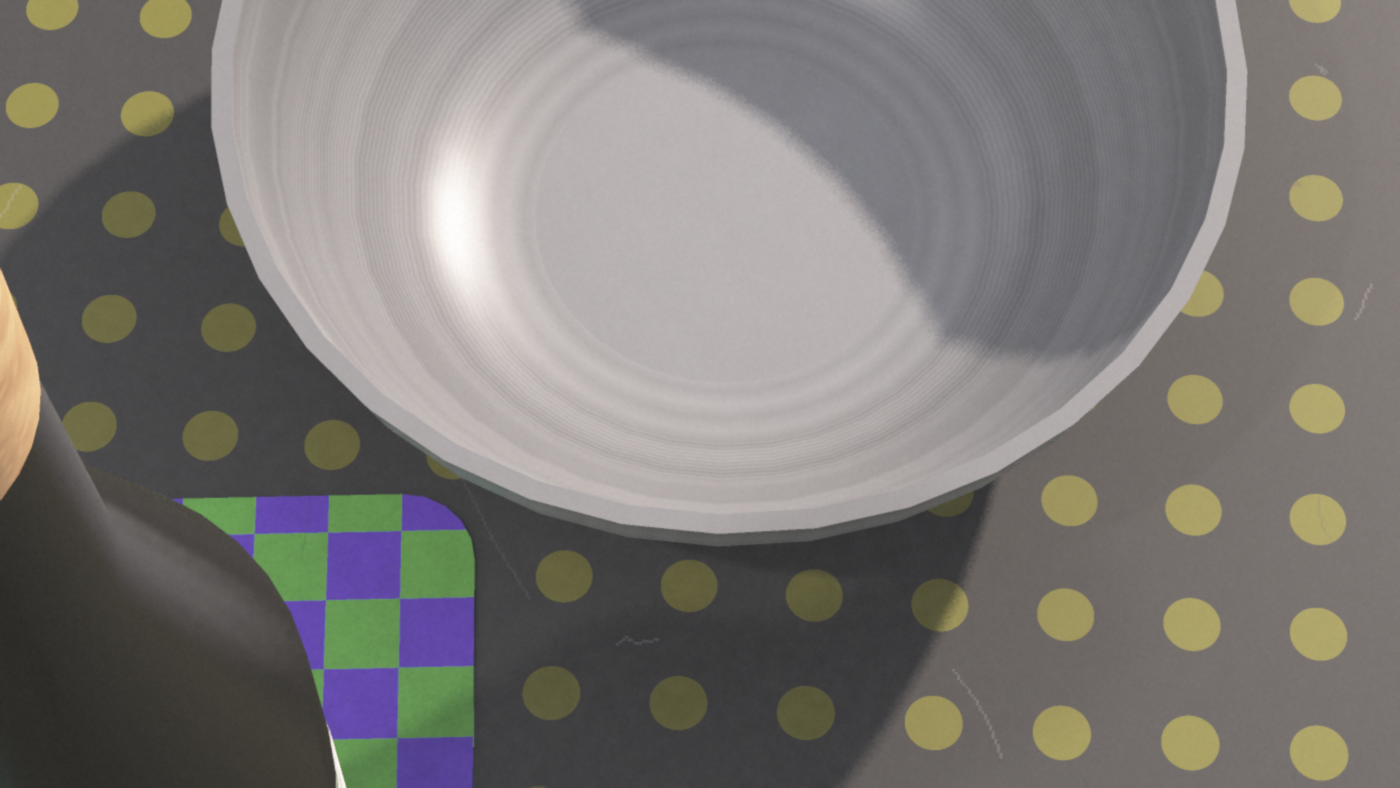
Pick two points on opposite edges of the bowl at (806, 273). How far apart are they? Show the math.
Real span ≈ 13.6 cm
Edges: (257, 273), (1201, 273)
Span in the image = 1201 - 257 = 944 px
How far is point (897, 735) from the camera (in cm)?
48.1
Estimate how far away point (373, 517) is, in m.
0.496
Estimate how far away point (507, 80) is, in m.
0.526
